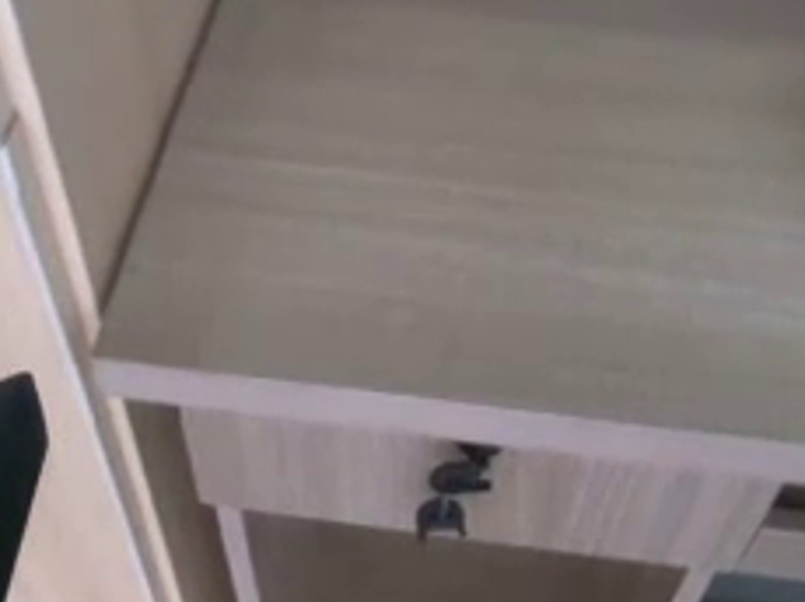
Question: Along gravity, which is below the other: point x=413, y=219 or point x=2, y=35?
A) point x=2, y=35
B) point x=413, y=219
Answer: B

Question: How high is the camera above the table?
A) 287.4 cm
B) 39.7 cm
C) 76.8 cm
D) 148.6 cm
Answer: B

